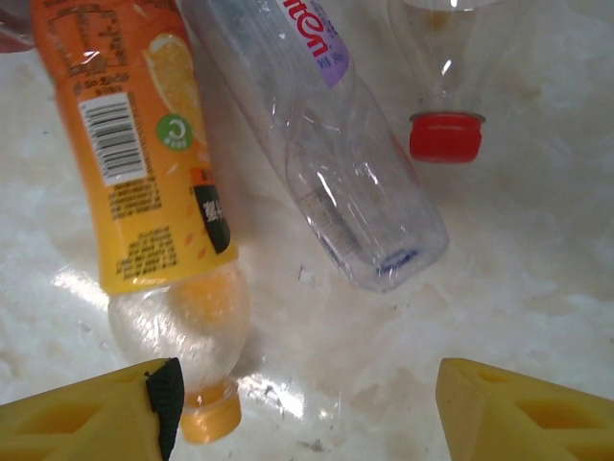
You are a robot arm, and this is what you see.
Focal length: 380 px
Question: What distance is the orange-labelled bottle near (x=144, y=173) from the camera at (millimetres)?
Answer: 150

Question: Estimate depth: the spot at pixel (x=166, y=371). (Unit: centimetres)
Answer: 8.5

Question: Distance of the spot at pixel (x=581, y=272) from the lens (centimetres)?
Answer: 20.5

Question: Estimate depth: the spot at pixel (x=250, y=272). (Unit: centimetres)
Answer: 21.1

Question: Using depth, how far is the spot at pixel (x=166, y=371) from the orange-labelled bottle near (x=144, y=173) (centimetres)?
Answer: 9.1

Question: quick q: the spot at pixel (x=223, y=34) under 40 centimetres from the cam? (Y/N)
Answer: Y

